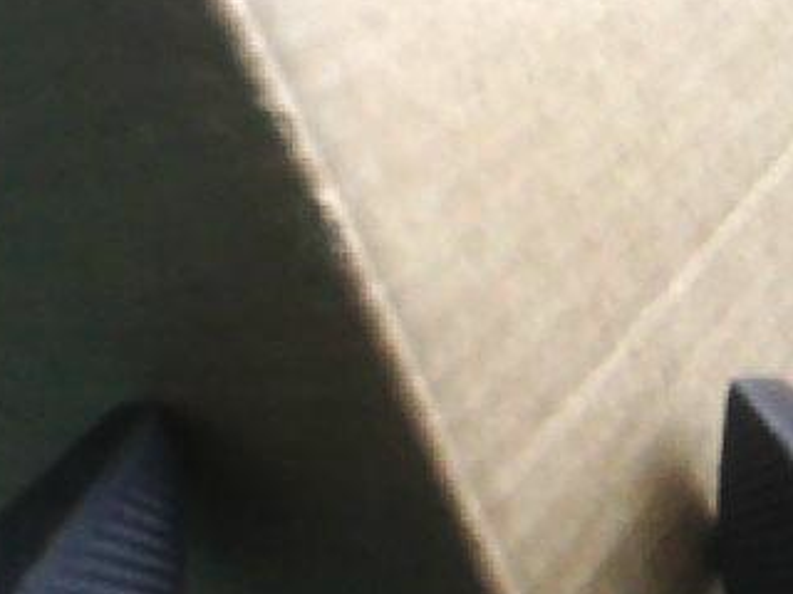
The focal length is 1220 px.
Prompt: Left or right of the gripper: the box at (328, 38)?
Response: left

